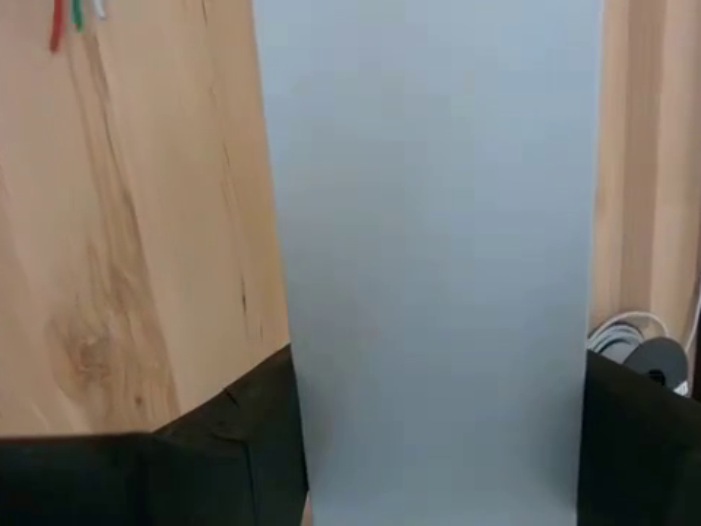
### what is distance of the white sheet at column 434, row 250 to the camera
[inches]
2.8 in

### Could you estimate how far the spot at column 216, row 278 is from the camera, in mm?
222 mm

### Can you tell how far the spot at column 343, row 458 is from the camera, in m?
0.081 m

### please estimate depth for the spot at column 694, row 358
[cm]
33.3 cm

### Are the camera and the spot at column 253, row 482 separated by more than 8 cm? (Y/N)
N

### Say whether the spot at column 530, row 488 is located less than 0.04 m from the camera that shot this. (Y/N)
N

